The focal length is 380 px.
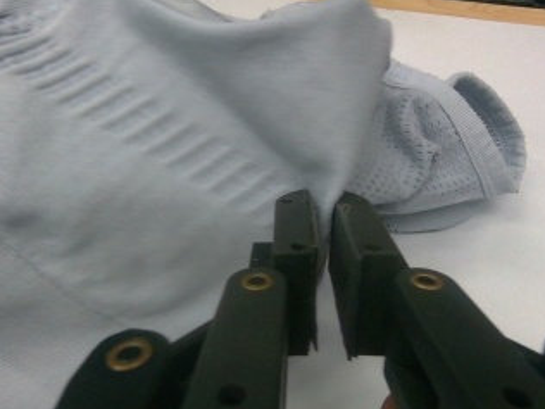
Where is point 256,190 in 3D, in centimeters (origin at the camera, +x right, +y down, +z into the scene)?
(-0.5, -0.5, 12.4)

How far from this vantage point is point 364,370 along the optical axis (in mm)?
159

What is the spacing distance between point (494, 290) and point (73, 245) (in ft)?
0.600

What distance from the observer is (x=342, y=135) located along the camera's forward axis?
0.366 feet

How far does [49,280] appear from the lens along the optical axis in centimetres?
12.5

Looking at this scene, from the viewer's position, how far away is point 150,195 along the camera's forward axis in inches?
4.74

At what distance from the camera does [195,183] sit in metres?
0.123

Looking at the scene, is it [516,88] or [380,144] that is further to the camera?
[516,88]

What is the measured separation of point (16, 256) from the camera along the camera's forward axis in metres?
0.122

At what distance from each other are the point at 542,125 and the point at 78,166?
0.937 ft

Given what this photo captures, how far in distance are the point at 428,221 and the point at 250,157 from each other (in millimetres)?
120

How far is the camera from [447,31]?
347 millimetres

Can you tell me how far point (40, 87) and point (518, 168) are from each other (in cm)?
22.1

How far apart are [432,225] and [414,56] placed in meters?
0.188

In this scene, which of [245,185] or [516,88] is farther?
[516,88]

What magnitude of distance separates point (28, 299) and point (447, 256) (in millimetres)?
184

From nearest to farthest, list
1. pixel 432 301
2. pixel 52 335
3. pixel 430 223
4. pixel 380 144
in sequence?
pixel 432 301 < pixel 52 335 < pixel 380 144 < pixel 430 223

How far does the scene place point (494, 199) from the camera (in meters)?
0.214

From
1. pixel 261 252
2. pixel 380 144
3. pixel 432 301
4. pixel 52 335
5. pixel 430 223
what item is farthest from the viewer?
pixel 430 223

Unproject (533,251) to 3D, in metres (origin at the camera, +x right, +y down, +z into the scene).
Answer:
(0.137, 0.024, 0.191)

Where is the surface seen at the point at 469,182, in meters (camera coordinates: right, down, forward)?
(0.095, -0.011, 0.176)

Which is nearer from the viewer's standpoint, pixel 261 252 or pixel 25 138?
pixel 261 252

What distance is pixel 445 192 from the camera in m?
0.178
